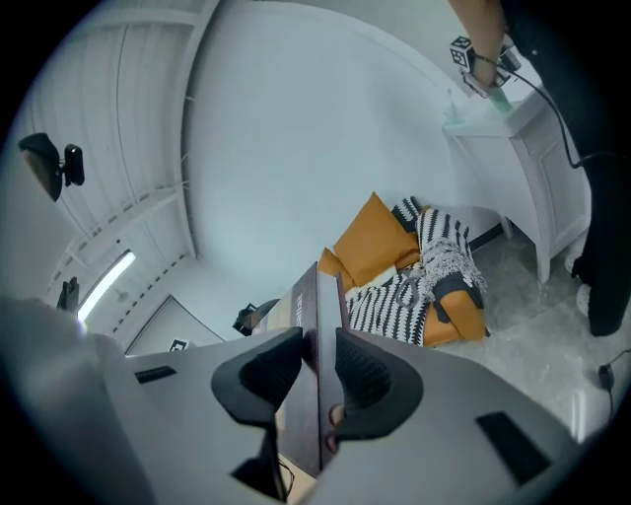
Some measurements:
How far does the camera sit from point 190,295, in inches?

102.9 in from the camera.

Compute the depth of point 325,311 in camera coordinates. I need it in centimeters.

Depth: 11.5 cm.

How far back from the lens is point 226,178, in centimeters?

Depth: 126.9 cm.

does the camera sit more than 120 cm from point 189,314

yep

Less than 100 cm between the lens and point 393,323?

yep

